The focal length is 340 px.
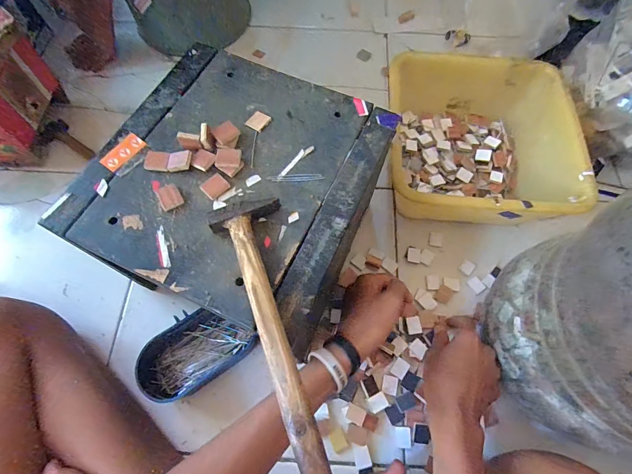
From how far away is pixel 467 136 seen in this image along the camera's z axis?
0.588m

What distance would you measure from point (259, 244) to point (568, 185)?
17.51 inches

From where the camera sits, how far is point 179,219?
331 millimetres

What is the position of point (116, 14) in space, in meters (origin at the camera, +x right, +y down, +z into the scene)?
(-0.382, -0.427, 0.658)

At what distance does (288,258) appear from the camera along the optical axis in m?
0.314

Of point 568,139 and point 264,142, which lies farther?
point 568,139

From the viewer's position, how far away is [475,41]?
28.53 inches

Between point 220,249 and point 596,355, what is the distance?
32.8 centimetres

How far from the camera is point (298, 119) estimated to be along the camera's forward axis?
0.382m

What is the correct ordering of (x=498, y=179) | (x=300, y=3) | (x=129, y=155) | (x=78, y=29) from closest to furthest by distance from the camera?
1. (x=129, y=155)
2. (x=498, y=179)
3. (x=78, y=29)
4. (x=300, y=3)

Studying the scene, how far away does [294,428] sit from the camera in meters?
0.248

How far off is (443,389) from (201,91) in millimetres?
430

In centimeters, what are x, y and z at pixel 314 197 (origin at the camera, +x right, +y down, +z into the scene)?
(-0.1, -3.9, 34.2)

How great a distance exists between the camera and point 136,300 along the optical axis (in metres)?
0.503

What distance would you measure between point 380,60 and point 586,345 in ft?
2.038

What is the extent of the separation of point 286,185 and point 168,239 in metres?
0.123

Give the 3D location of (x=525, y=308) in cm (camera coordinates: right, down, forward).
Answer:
(22.5, 7.7, 36.9)

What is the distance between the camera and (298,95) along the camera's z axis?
0.396 meters

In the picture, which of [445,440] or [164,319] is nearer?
[445,440]

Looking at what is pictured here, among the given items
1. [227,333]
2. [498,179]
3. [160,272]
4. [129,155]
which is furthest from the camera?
[498,179]

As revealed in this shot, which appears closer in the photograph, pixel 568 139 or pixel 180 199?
pixel 180 199

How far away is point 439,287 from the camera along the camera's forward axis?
0.509 metres

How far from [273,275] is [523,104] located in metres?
0.539
